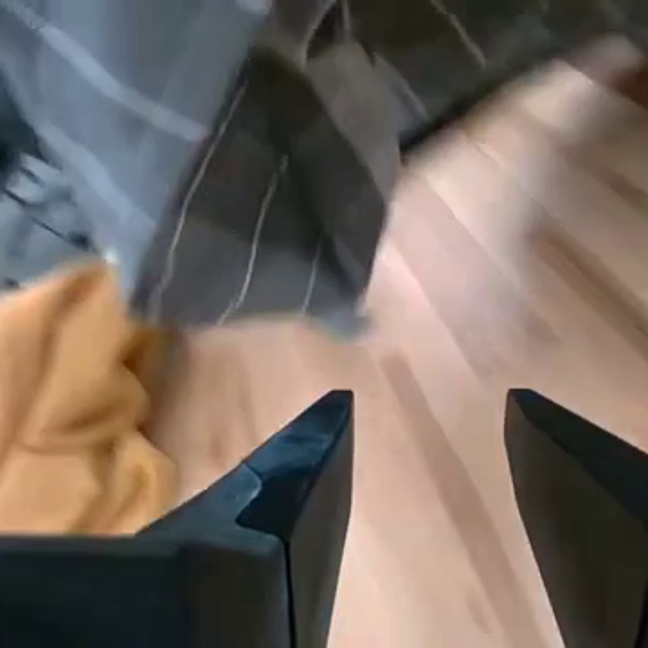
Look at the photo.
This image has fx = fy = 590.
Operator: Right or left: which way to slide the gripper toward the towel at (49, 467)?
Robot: Left.
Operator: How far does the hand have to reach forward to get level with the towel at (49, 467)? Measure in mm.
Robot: 204 mm.
